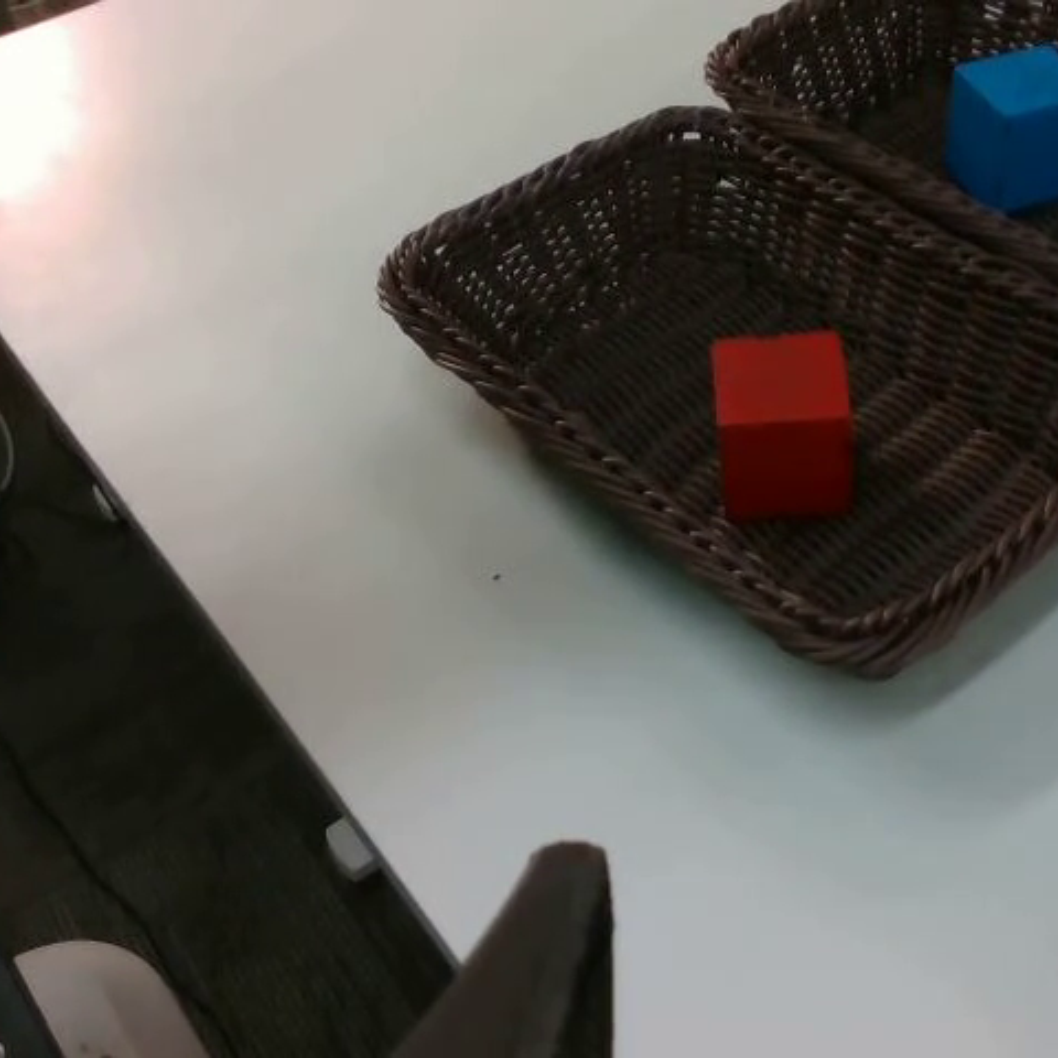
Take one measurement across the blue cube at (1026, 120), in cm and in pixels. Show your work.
Physical size: about 7.0 cm
Edge pixels: (1026, 51), (1026, 208)
Apparent size = 208 - 51 = 157 px
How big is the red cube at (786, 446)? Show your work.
Physical size: about 6.7 cm
Edge pixels: (778, 337), (791, 515)
Apparent size = sqrt((791 - 778)^2 + (515 - 337)^2) = 178 px
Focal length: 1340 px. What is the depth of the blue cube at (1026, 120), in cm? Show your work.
Depth = focal length * physical size / apparent size = 1340 * 7.0 / 157 = 59.7 cm
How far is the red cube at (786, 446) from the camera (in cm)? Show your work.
Depth = focal length * physical size / apparent size = 1340 * 6.7 / 178 = 50.4 cm
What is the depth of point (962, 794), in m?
0.44
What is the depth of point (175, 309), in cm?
64.0
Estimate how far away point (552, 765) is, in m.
0.46
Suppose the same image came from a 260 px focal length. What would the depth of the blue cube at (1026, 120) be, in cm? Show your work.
Depth = focal length * physical size / apparent size = 260 * 7.0 / 157 = 11.6 cm
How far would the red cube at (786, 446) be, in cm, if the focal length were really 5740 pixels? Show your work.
Depth = focal length * physical size / apparent size = 5740 * 6.7 / 178 = 216.1 cm
